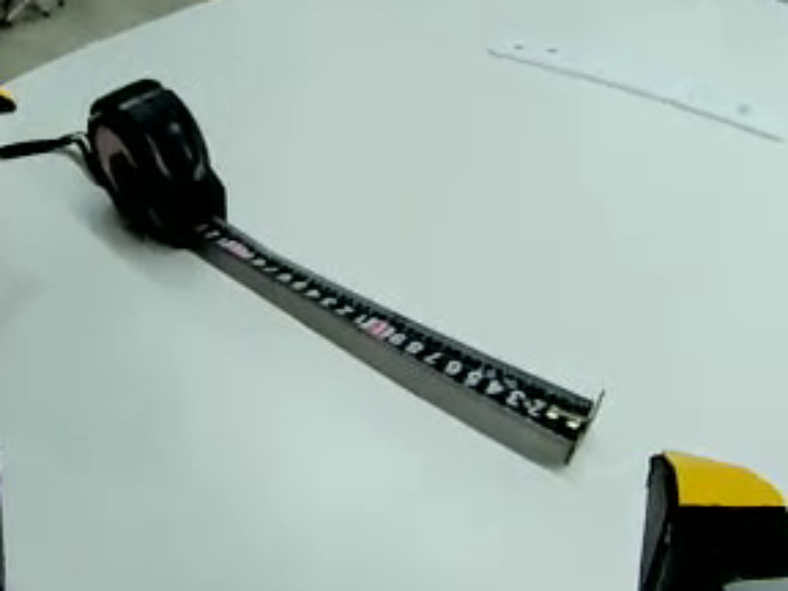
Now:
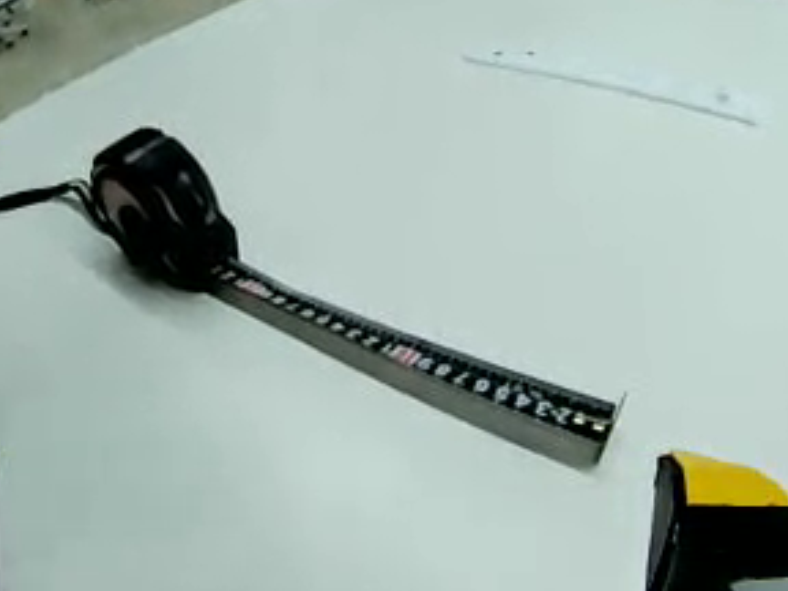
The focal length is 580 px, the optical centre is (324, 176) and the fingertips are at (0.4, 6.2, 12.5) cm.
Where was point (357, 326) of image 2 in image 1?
[333, 295]
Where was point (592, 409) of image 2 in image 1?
[567, 404]
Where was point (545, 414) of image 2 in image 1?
[517, 404]
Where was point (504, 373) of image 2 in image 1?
[479, 357]
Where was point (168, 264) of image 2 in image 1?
[153, 217]
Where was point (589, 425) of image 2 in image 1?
[563, 421]
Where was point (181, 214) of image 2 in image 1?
[170, 166]
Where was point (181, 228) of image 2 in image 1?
[169, 180]
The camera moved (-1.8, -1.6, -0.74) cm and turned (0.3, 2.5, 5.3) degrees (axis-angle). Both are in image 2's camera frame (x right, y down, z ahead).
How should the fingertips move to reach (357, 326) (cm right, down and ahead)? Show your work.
Same point in image 1: (333, 295)
Lens distortion: small
With the camera's turn undone = (333, 295) rotated by (-0.3, -2.5, -5.3) degrees = (319, 298)
Parallax in x = 319 − 357 = -38 px
Pixels from centre = 319 − 324 = -5 px
Depth = (focal length × move right − pixels from centre × move ahead) ÷ parallax = (580 × (-1.8) − (-5) × (-0.74)) ÷ (-38) = (-1044 − 3.7) ÷ (-38) = -1047.7 ÷ (-38) = 27.6 cm
Right of the camera ≈ 1.6 cm
Down from the camera ≈ 7.4 cm
From the fingertips = (right, down, depth) − fingertips = (1.6, 7.4, 27.6) − (0.4, 6.2, 12.5) = (1.2, 1.2, 15.1) cm
Would the fingertips close on that exact spot? no
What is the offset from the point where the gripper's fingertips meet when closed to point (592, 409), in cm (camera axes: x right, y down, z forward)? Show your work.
Same point in image 1: (567, 404)
Lens distortion: too large to triangulate
Depth by eye ≈ 20.9 cm
Right of the camera ≈ 11.1 cm
Down from the camera ≈ 9.7 cm
From the fingertips = (right, down, depth) − fingertips = (11.1, 9.7, 20.9) − (0.4, 6.2, 12.5) = (10.7, 3.5, 8.4) cm
Would the fingertips close on that exact spot? no
